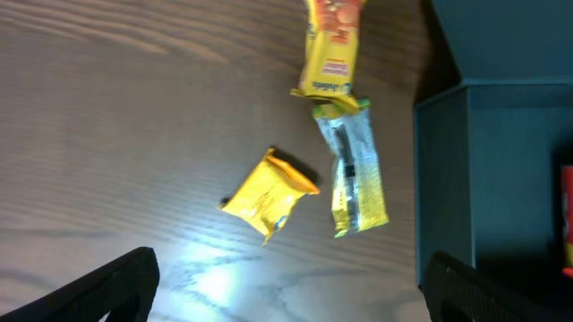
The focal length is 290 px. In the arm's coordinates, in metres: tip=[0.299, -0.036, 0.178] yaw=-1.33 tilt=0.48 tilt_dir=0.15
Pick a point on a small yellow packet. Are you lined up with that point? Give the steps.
Small yellow packet: pixel (275, 186)
Going straight down, the gripper lands at: (279, 203)
Error right in the image ≈ -0.004 m
Error up in the image ≈ 0.014 m
Image right, in the arm's axes = (cos(yaw), sin(yaw)) = (cos(-1.33), sin(-1.33)) = (0.238, -0.971)
Image up, in the arm's axes = (-sin(yaw), cos(yaw)) = (0.971, 0.238)
Move = error right × image right + error up × image up = -0.004 × (0.238, -0.971) + 0.014 × (0.971, 0.238) = (0.013, 0.007) m
Target = tip + move = (0.299, -0.036) + (0.013, 0.007) = (0.312, -0.029) m
Length of the move = √(0.013² + 0.007²) = 0.015 m
Lined up (within 0.02 m)? 0.015 < 0.02, so yes
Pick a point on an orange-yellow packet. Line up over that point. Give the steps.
Orange-yellow packet: pixel (325, 84)
Going straight down, the gripper lands at: (279, 203)
Error right in the image ≈ 0.039 m
Error up in the image ≈ 0.105 m
Image right, in the arm's axes = (cos(yaw), sin(yaw)) = (cos(-1.33), sin(-1.33)) = (0.238, -0.971)
Image up, in the arm's axes = (-sin(yaw), cos(yaw)) = (0.971, 0.238)
Move = error right × image right + error up × image up = 0.039 × (0.238, -0.971) + 0.105 × (0.971, 0.238) = (0.111, -0.013) m
Target = tip + move = (0.299, -0.036) + (0.111, -0.013) = (0.410, -0.049) m
Length of the move = √(0.111² + (-0.013)²) = 0.112 m
Lined up before moving (within 0.02 m)? 0.112 ≥ 0.02, so no
